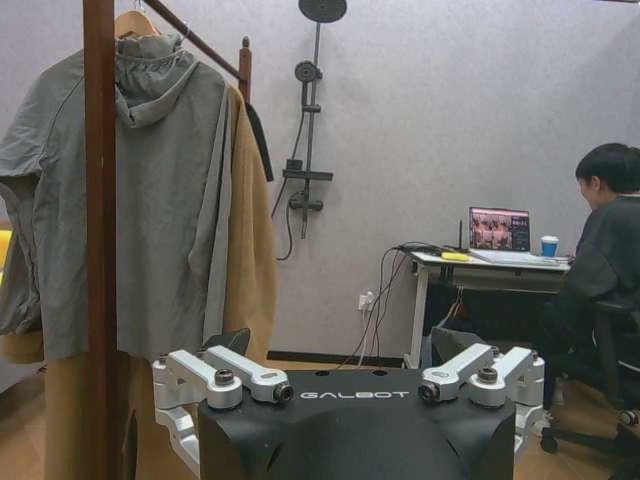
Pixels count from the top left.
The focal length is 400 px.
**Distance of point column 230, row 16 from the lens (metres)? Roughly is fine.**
2.1 meters.

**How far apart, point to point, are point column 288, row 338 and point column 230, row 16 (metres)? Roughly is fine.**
1.8 meters.

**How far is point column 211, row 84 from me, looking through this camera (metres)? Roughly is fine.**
0.8 meters.

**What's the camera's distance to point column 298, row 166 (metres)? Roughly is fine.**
2.1 meters.

